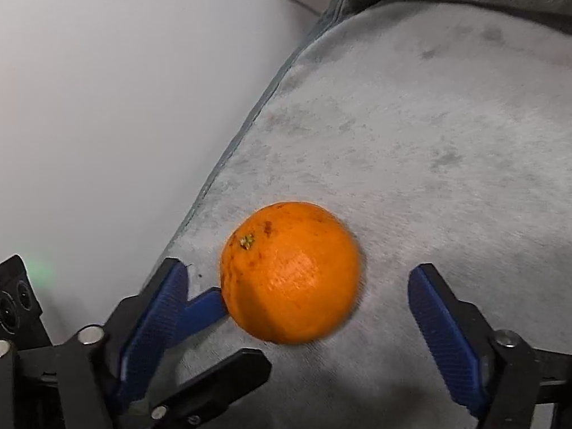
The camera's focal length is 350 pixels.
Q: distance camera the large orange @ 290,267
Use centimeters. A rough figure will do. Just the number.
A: 14
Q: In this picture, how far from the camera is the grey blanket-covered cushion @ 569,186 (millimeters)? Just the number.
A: 123
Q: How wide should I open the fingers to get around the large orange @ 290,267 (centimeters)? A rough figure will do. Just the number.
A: 7
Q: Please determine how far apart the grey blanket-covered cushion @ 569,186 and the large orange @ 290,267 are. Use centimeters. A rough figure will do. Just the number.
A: 13
